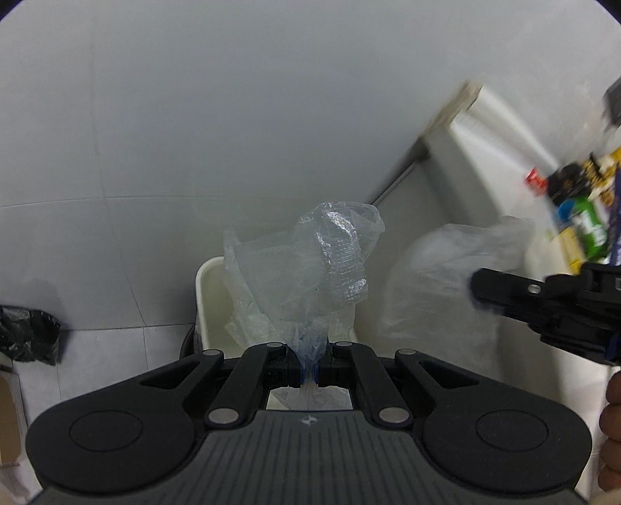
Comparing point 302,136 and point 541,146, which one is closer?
point 302,136

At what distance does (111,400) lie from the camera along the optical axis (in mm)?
54

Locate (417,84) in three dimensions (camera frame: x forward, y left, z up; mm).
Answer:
(204, -95, 155)

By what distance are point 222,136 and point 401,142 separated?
0.588 feet

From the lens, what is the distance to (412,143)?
10.74 inches

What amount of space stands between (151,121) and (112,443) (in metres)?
0.210

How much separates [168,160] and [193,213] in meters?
0.086

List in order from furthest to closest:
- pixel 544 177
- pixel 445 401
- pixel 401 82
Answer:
1. pixel 544 177
2. pixel 401 82
3. pixel 445 401

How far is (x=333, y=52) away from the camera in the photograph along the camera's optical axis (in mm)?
164

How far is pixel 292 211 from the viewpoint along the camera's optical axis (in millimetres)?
340

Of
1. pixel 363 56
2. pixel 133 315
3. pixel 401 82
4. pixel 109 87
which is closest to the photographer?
pixel 109 87

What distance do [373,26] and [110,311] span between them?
619 mm

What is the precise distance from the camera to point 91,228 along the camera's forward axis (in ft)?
0.818

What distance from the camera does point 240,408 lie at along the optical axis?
6.1 cm

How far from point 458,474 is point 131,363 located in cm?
76.4

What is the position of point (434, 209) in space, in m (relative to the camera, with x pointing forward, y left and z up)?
(0.262, -0.124, 0.051)

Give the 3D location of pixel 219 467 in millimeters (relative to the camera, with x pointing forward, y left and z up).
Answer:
(41, 17, -39)

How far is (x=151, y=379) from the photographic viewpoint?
0.229ft

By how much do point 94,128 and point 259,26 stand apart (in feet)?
0.465

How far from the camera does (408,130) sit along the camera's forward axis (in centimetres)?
25.6

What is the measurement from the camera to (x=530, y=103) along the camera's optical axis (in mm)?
236

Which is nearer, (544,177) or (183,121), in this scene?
(183,121)

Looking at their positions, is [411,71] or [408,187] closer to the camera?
[411,71]
